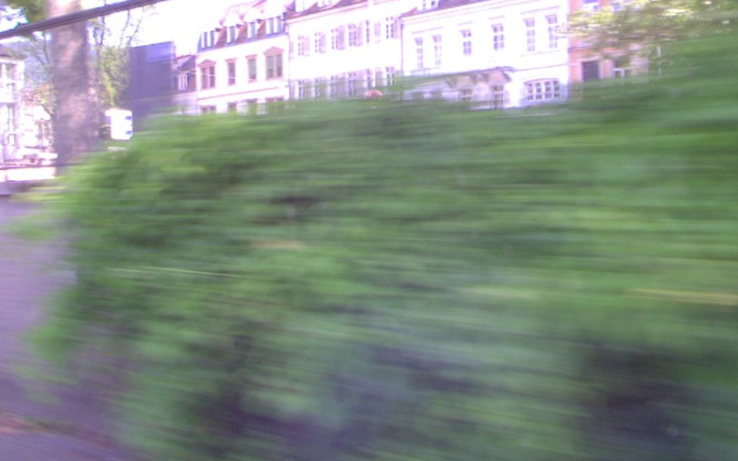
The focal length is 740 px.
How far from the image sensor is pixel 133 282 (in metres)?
3.27

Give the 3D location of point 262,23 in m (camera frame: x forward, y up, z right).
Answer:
(3.93, 1.06, -0.57)

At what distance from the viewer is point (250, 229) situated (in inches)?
121

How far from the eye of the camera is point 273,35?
368 centimetres

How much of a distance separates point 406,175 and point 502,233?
1.56 ft

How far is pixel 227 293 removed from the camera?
3393mm

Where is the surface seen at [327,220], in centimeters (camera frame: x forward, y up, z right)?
(291, 4, -16)

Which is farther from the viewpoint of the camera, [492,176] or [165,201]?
[165,201]

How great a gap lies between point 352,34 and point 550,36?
0.95m

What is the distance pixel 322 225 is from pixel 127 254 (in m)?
1.11

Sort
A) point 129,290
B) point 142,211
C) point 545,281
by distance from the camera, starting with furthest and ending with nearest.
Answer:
1. point 142,211
2. point 129,290
3. point 545,281

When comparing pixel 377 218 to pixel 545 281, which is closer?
pixel 545 281

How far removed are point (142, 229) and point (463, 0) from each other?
1.80 metres

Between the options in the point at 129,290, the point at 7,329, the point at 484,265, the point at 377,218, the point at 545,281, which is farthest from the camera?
the point at 7,329

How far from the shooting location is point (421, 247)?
8.58 ft

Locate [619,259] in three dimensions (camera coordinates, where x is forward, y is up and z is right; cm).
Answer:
(203, -8, 70)

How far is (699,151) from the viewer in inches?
83.7

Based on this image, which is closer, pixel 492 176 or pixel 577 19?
pixel 492 176

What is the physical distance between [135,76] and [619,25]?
317 cm

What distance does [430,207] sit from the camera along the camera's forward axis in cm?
263

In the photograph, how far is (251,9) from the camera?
149 inches

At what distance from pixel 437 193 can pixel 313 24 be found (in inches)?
50.7

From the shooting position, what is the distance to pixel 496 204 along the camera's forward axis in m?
2.56
